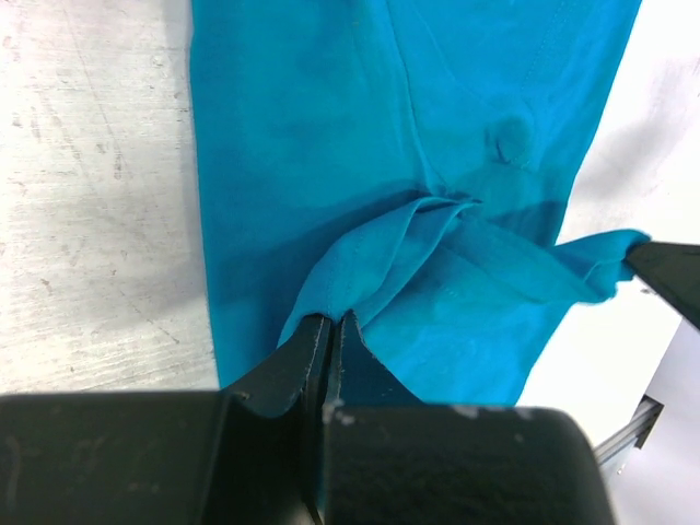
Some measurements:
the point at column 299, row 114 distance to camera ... 5.6 in.
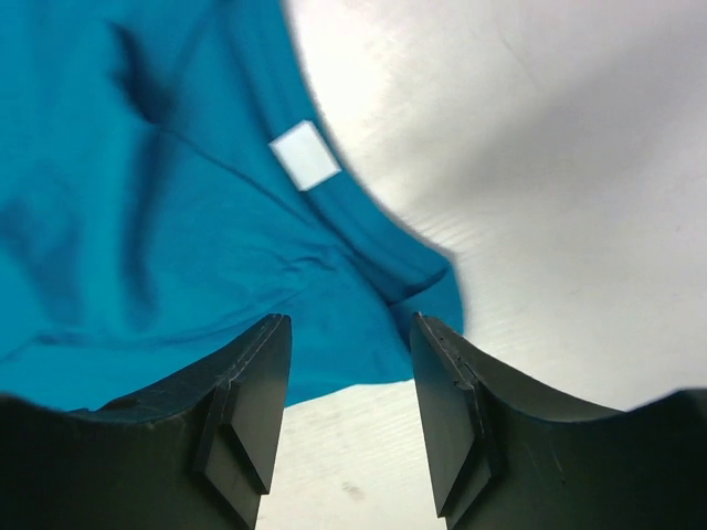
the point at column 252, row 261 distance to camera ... 8.7 in.
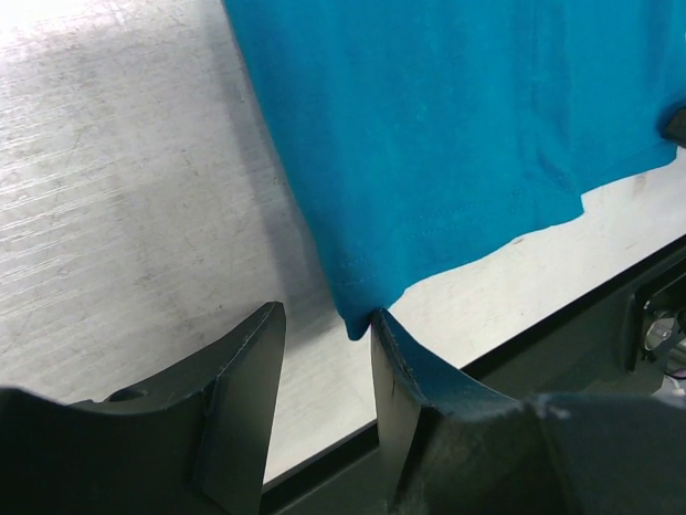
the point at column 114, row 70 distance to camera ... 4.1 in.
